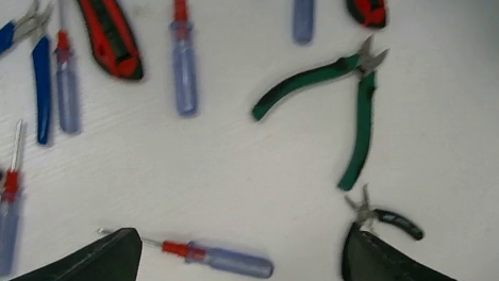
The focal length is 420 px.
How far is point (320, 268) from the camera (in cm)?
40.6
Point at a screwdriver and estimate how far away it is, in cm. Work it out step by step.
Position in the image: (9, 211)
Edge pixels: (0, 276), (18, 123)
Span in pixels = √((18 - 0)² + (276 - 123)²) = 154 px
Actual span ≈ 12.6 cm
Depth = focal length × actual span / span in pixels = 420 × 12.6 / 154 = 34.4 cm
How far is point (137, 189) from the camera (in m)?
0.366
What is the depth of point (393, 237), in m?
0.426
